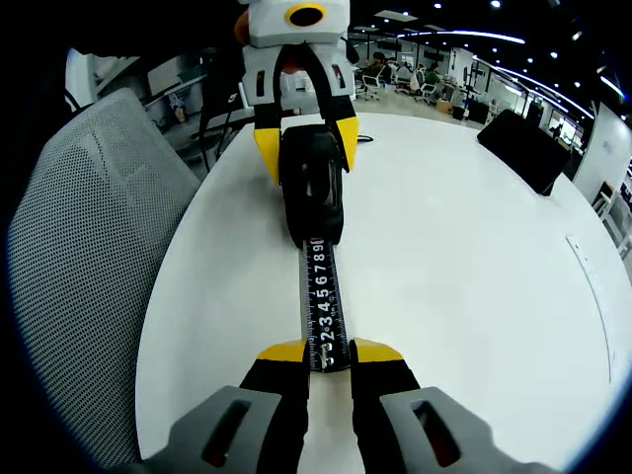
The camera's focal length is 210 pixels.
### What's the depth of point <184, 301> in this frame? Measure in centimetres. Return JSON.
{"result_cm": 14.3}

### Verify: point <497, 225> has smaller depth from the camera than point <215, 353>. Return JSON.
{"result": false}

### Could you estimate how far point <248, 89> is from the camera? Measure in centimetres. Return JSON.
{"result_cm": 12.9}

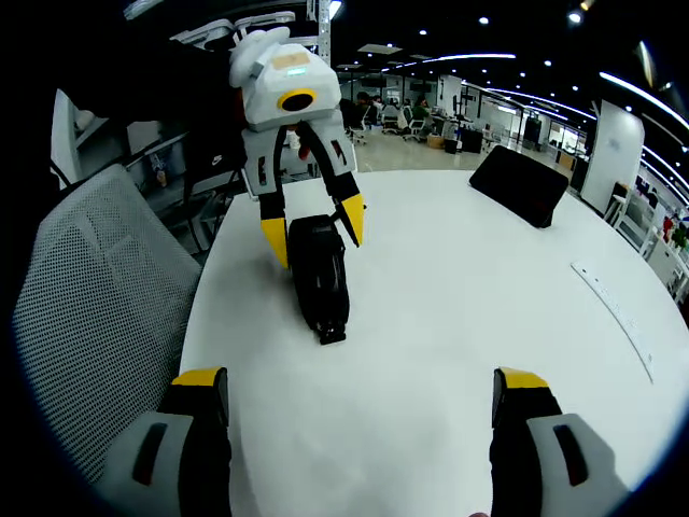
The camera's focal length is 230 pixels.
### What's the depth of point <374, 431> in this frame? Measure in centimetres. Return JSON.
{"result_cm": 13.6}

### Verify: point <455, 203> has smaller depth from the camera than point <399, 381>. Return JSON.
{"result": false}

### Could you estimate how far point <252, 266> is from the camera? Measure in centimetres. Return JSON.
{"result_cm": 28.1}

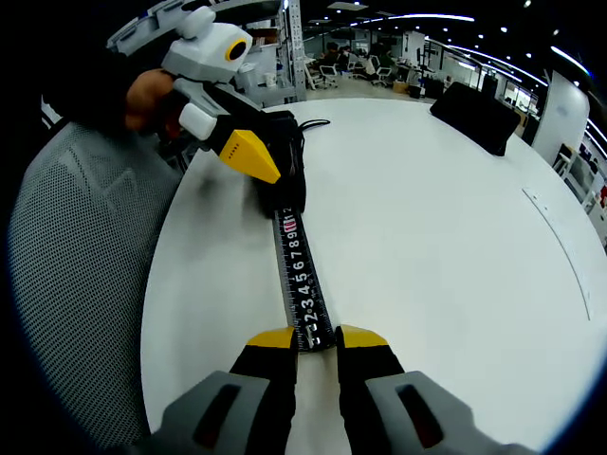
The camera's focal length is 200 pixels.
### What's the depth of point <345, 64> in this frame? Measure in centimetres. Return JSON.
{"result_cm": 373.9}

### Verify: point <438, 194> has smaller depth from the camera than point <207, 263>. Return JSON.
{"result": false}

### Could you estimate how far point <156, 205> is from the camera? Measure in centimetres. Return JSON.
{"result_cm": 21.6}

